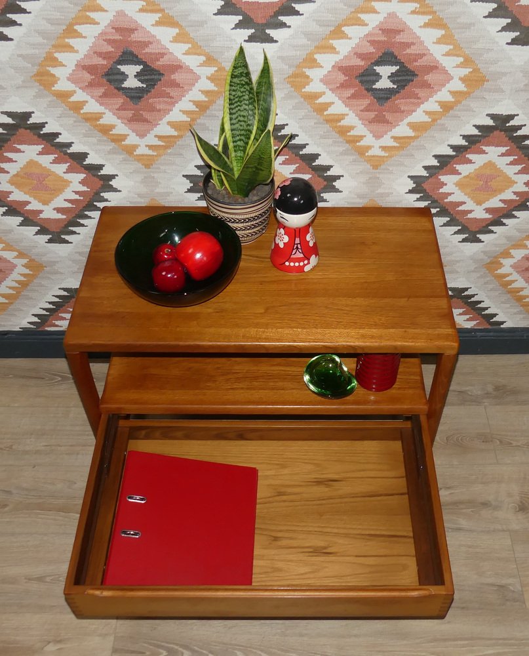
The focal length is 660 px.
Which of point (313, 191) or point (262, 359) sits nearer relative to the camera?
point (313, 191)

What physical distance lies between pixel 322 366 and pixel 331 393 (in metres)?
0.10

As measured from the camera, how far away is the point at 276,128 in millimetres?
1549

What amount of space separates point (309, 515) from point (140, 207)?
86 cm

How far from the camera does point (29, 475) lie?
72.5 inches

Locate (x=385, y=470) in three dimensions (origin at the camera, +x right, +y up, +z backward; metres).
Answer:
(0.30, -0.35, -1.66)

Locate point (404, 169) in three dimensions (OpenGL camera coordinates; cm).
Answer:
(34, 39, -163)

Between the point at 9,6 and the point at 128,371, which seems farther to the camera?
the point at 128,371

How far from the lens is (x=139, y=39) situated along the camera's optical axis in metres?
1.40

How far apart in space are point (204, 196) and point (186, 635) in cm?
102

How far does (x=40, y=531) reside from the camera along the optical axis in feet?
5.68

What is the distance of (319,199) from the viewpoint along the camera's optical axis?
5.57 feet

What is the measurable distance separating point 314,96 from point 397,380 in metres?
0.68

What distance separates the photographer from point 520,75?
57.1 inches

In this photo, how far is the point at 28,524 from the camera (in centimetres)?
174

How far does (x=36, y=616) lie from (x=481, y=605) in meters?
1.07

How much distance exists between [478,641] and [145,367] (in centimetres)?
101

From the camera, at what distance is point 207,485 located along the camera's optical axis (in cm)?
162

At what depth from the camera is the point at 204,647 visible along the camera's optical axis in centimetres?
154

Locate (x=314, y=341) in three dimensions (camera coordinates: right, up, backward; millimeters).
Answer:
(102, -28, -1360)
